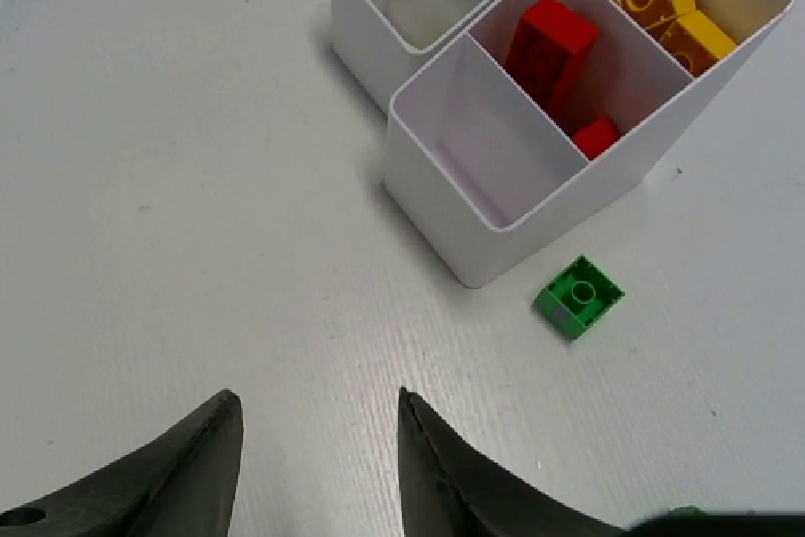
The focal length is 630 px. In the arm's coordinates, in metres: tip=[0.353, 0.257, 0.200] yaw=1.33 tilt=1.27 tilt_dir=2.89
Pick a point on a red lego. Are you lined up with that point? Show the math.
Red lego: at (553, 40)
Where the gripper would land, going straight down: (318, 501)
Gap right in the image ≈ 0.103 m
Gap up in the image ≈ 0.192 m
Image right, in the arm's axes = (cos(yaw), sin(yaw)) = (cos(1.33), sin(1.33)) = (0.238, 0.971)
Image up, in the arm's axes = (-sin(yaw), cos(yaw)) = (-0.971, 0.238)
Move = gap right * image right + gap up * image up = 0.103 * (0.238, 0.971) + 0.192 * (-0.971, 0.238) = (-0.162, 0.146) m
Target = tip + move = (0.353, 0.257) + (-0.162, 0.146) = (0.191, 0.403) m
Distance to move = sqrt((-0.162)^2 + 0.146^2) = 0.218 m
Lined up (within 0.02 m)? 0.218 >= 0.02, so no
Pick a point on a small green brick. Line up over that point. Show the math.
Small green brick: at (580, 294)
Where the gripper would land, going straight down: (318, 501)
Gap right in the image ≈ 0.143 m
Gap up in the image ≈ 0.112 m
Image right, in the arm's axes = (cos(yaw), sin(yaw)) = (cos(1.33), sin(1.33)) = (0.238, 0.971)
Image up, in the arm's axes = (-sin(yaw), cos(yaw)) = (-0.971, 0.238)
Move = gap right * image right + gap up * image up = 0.143 * (0.238, 0.971) + 0.112 * (-0.971, 0.238) = (-0.075, 0.166) m
Target = tip + move = (0.353, 0.257) + (-0.075, 0.166) = (0.278, 0.423) m
Distance to move = sqrt((-0.075)^2 + 0.166^2) = 0.182 m
Lined up before the move (within 0.02 m)? 0.182 >= 0.02, so no
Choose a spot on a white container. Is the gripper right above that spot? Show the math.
White container: at (484, 175)
Where the gripper would land, going straight down: (318, 501)
Gap right in the image ≈ 0.092 m
Gap up in the image ≈ 0.182 m
Image right, in the arm's axes = (cos(yaw), sin(yaw)) = (cos(1.33), sin(1.33)) = (0.238, 0.971)
Image up, in the arm's axes = (-sin(yaw), cos(yaw)) = (-0.971, 0.238)
Move = gap right * image right + gap up * image up = 0.092 * (0.238, 0.971) + 0.182 * (-0.971, 0.238) = (-0.155, 0.133) m
Target = tip + move = (0.353, 0.257) + (-0.155, 0.133) = (0.198, 0.390) m
Distance to move = sqrt((-0.155)^2 + 0.133^2) = 0.204 m
Lined up (within 0.02 m)? 0.204 >= 0.02, so no
